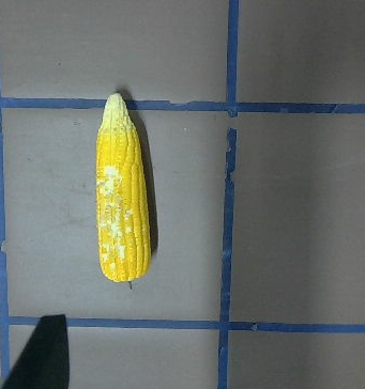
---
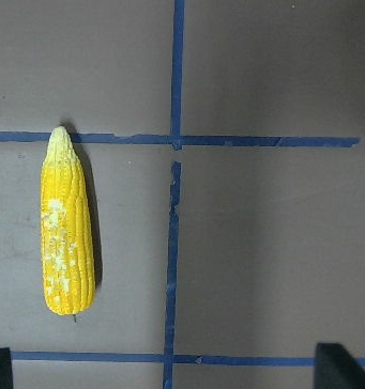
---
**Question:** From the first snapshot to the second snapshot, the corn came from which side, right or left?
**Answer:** right

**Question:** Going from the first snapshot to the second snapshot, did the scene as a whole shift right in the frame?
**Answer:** no

